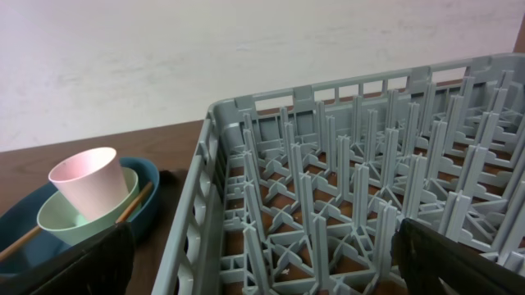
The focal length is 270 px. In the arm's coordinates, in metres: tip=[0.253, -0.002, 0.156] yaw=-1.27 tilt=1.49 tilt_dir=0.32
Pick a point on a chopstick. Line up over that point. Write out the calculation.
Chopstick: pixel (15, 246)
Going straight down, the gripper lands: below the picture
Error right in the picture: about -0.289 m
Error up in the picture: about 0.128 m
Picture right, in the arm's axes = (cos(yaw), sin(yaw)) = (cos(-1.27), sin(-1.27)) = (0.296, -0.955)
Picture up, in the arm's axes = (-sin(yaw), cos(yaw)) = (0.955, 0.296)
Move = error right * picture right + error up * picture up = -0.289 * (0.296, -0.955) + 0.128 * (0.955, 0.296) = (0.037, 0.314) m
Goal = tip + move = (0.253, -0.002) + (0.037, 0.314) = (0.290, 0.312) m
Distance to move = sqrt(0.037^2 + 0.314^2) = 0.316 m
Lined up already (within 0.02 m)? 0.316 >= 0.02, so no
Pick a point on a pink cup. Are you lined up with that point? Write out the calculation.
Pink cup: pixel (86, 176)
Going straight down, the gripper lands: below the picture
Error right in the picture: about -0.215 m
Error up in the picture: about 0.180 m
Picture right, in the arm's axes = (cos(yaw), sin(yaw)) = (cos(-1.27), sin(-1.27)) = (0.296, -0.955)
Picture up, in the arm's axes = (-sin(yaw), cos(yaw)) = (0.955, 0.296)
Move = error right * picture right + error up * picture up = -0.215 * (0.296, -0.955) + 0.180 * (0.955, 0.296) = (0.108, 0.259) m
Goal = tip + move = (0.253, -0.002) + (0.108, 0.259) = (0.361, 0.257) m
Distance to move = sqrt(0.108^2 + 0.259^2) = 0.281 m
Lined up (within 0.02 m)? 0.281 >= 0.02, so no
